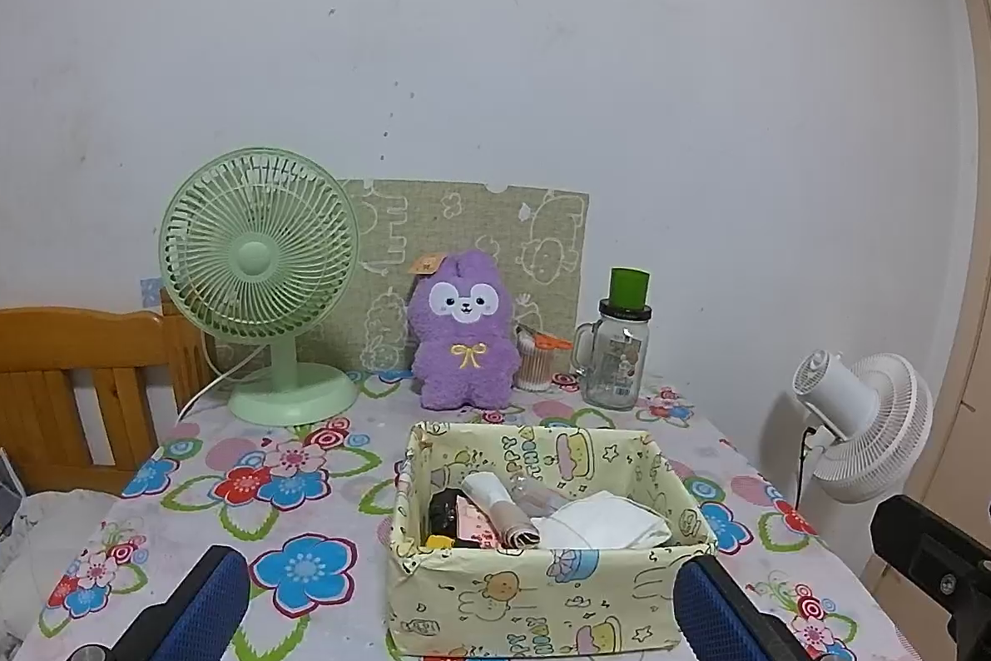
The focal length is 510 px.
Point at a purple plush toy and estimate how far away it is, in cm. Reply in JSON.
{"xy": [460, 309], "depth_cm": 64.7}
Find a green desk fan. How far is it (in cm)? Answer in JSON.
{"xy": [256, 245], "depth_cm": 45.8}
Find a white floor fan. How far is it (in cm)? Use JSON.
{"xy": [871, 406], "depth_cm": 66.3}
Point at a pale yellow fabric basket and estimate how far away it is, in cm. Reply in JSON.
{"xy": [455, 602], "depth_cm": 27.3}
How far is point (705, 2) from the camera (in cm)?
55.8
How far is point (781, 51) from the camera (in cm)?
59.1
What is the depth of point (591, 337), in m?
0.706
